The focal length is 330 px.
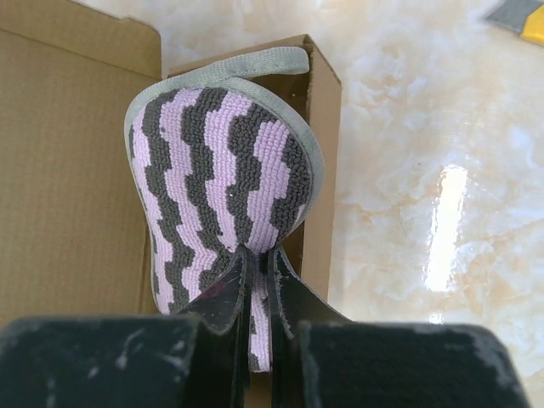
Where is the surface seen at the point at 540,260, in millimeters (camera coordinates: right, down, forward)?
(174, 35, 213)

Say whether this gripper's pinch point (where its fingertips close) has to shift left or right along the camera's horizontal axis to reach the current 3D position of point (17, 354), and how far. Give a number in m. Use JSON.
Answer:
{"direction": "left", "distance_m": 0.021}

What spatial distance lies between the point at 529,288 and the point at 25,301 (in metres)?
0.301

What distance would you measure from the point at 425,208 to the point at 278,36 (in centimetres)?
15.4

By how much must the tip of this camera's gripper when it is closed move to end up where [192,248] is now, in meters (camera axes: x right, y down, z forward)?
(-0.032, -0.001, 0.002)

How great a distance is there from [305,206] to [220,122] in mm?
44

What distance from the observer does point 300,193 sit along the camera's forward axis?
12.4 centimetres

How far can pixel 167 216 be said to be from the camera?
14.7cm

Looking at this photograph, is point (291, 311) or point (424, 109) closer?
point (291, 311)

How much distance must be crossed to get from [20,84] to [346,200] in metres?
0.201

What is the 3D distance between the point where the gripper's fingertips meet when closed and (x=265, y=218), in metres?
0.026

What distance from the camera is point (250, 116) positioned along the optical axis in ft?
0.381

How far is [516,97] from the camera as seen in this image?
202mm

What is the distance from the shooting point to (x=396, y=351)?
0.032 metres

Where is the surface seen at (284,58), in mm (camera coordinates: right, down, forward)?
(5, -57, 128)

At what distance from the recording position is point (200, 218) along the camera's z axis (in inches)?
5.55

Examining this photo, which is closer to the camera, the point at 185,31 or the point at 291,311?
the point at 291,311

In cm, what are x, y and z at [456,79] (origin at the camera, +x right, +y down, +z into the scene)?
(11.6, -8.0, 20.8)

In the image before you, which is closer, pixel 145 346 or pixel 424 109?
pixel 145 346

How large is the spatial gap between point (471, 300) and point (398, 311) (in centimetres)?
4.9

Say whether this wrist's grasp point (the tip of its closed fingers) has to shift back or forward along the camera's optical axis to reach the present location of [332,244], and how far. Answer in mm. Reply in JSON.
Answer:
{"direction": "forward", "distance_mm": 93}

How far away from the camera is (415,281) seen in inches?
9.17

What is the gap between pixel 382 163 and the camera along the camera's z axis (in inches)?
8.88

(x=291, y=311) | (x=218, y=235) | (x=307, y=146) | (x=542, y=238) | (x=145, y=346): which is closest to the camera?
(x=145, y=346)

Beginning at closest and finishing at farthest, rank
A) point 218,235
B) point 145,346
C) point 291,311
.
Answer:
1. point 145,346
2. point 291,311
3. point 218,235

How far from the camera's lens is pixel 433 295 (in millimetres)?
231

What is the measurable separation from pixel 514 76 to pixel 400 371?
237mm
